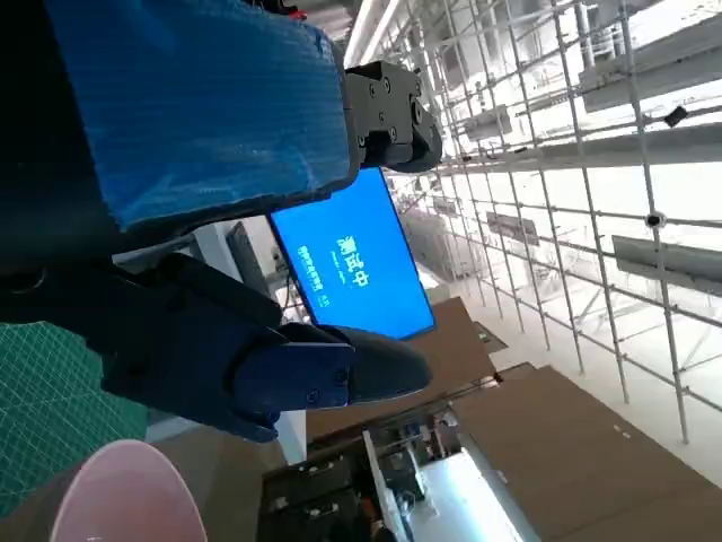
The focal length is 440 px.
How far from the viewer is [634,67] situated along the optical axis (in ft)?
8.53

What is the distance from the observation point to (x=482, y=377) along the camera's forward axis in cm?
355.5

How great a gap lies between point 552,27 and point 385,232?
317.1 cm

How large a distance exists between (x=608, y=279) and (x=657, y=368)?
80.2 centimetres

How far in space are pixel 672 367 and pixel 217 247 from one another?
3.31m

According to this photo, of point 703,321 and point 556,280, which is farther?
point 556,280

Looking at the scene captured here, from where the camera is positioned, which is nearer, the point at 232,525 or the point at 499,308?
the point at 232,525

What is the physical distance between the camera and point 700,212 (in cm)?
262.5

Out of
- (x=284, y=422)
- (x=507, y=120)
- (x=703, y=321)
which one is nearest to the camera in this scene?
(x=284, y=422)

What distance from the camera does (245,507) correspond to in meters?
2.28

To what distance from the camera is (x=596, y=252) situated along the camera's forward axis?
3570 mm

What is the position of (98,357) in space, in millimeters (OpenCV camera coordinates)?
(-282, 90, 475)

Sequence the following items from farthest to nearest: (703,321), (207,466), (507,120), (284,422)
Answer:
(507,120) → (703,321) → (207,466) → (284,422)

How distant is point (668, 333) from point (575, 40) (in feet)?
7.16

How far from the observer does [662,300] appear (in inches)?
120.67

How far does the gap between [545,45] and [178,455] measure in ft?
12.69

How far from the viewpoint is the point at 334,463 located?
2572mm

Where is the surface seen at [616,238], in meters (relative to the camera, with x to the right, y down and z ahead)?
(1.920, -0.262, 3.281)

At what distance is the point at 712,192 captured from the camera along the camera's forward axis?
98.91 inches

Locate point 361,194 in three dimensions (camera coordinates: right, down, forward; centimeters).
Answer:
(0.6, -21.9, 123.1)

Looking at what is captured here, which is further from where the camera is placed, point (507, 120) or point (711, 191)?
point (507, 120)

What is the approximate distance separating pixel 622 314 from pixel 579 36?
7.021 feet

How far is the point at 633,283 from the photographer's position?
3425mm
